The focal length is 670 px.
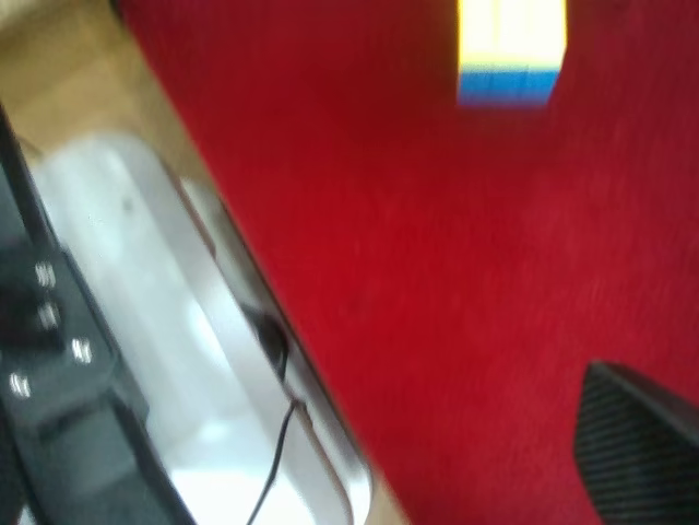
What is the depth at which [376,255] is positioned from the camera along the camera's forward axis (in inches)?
16.86

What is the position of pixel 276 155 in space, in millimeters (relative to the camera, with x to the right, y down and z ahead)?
(-53, -81, 452)

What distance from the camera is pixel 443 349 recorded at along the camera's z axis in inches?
16.18

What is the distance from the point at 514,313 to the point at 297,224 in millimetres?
150

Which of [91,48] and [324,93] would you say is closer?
[324,93]

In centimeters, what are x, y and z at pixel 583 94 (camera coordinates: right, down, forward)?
(14.4, -11.5, 42.7)

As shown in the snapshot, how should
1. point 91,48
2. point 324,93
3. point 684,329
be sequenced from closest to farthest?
point 684,329 < point 324,93 < point 91,48

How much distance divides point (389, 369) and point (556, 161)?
0.548 feet

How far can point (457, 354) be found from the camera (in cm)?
41.0

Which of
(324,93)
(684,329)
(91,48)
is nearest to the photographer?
(684,329)

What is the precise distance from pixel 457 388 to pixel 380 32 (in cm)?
24.1

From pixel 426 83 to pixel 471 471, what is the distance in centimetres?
24.8

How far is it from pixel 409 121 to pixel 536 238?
0.113 m

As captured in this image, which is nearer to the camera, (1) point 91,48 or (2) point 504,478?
(2) point 504,478

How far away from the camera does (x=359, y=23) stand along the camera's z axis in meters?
0.456

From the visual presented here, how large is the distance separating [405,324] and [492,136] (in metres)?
0.133

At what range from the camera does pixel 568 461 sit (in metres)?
0.395

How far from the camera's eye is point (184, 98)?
0.470m

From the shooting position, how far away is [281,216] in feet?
1.460

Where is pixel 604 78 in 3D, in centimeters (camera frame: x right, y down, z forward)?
(15.7, -12.5, 42.7)

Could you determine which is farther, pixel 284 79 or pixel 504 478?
pixel 284 79

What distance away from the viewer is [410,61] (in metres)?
0.448

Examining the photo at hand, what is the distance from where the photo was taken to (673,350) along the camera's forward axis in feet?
1.303
